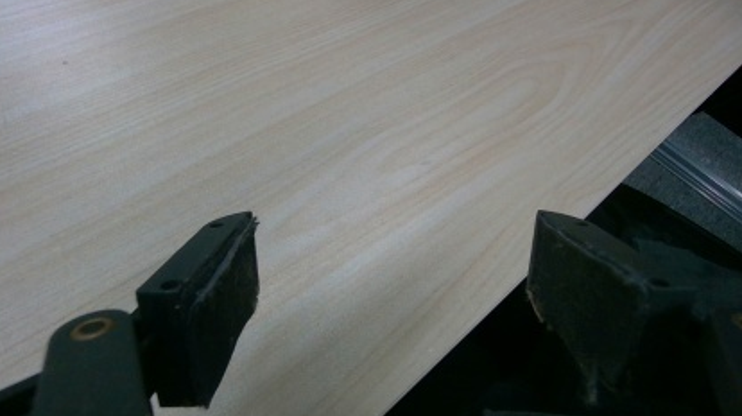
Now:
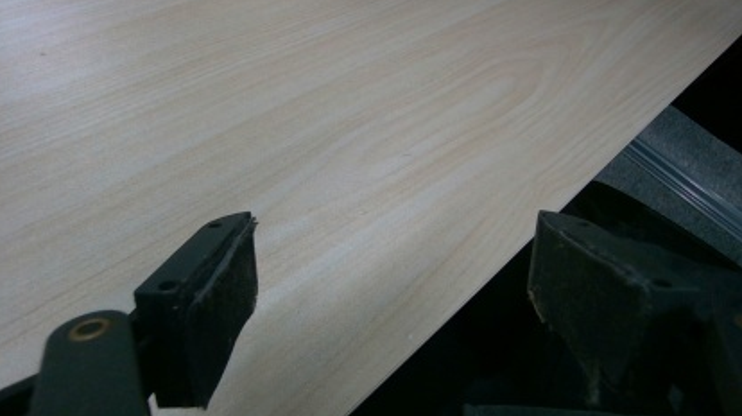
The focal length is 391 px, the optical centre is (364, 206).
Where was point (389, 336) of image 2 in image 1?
[409, 349]
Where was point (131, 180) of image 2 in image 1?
[152, 189]
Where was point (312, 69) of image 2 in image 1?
[330, 74]
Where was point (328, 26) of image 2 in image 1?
[346, 29]
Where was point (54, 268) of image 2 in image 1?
[79, 278]
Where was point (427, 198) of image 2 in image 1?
[447, 207]
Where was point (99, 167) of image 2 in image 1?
[121, 176]
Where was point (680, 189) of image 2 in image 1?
[702, 187]
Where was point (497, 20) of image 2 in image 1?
[517, 21]
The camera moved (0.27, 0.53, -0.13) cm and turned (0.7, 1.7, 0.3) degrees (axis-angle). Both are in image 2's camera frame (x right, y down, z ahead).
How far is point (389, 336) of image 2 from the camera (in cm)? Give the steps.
Same point in image 1: (409, 349)
Lens distortion: small
With the camera's turn undone = (409, 349) rotated by (-0.7, -1.7, -0.3) degrees = (398, 354)
Shift in y = 354 − 336 = 18 px
Pixels from centre = 354 − 206 = 148 px
Depth = (focal length × move down − pixels from centre × move ahead) / shift = (391 × 0.53 − 148 × (-0.13)) / 18 = (207.23 − (-19.24)) / 18 = 226.47 / 18 = 12.6 cm
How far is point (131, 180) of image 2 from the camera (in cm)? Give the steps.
Same point in image 1: (152, 189)
Lens distortion: small
With the camera's turn undone = (152, 189) rotated by (-0.7, -1.7, -0.3) degrees = (137, 195)
Shift in y = 195 − 180 = 15 px
Pixels from centre = 195 − 206 = -11 px
Depth = (focal length × move down − pixels from centre × move ahead) / shift = (391 × 0.53 − (-11) × (-0.13)) / 15 = (207.23 − 1.43) / 15 = 205.8 / 15 = 13.7 cm
